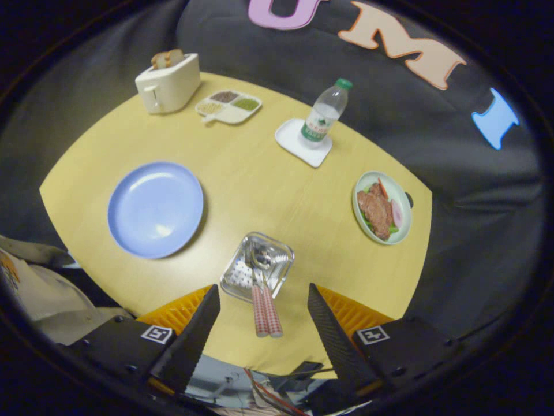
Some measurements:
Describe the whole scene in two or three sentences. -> A light wooden table is set with a round plate, a toaster holding bread, a bottle, a divided dish, a bowl of food and a metal tray with utensils. Two black and orange gripper fingers reach in from the bottom of the view. Dark fabric hangs behind the table, with large colourful letters on it.
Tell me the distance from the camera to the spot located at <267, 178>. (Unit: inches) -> 15.6
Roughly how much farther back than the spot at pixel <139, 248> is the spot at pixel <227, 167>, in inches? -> 4.2
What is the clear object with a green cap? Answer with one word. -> Bottle
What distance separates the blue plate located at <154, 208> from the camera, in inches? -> 12.5
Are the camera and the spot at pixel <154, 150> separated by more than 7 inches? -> Yep.
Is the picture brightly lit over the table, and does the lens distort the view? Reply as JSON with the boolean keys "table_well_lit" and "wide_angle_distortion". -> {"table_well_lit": true, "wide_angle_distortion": true}
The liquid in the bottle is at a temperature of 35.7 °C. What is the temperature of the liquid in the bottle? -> The liquid in the bottle is at 35.7 °C.
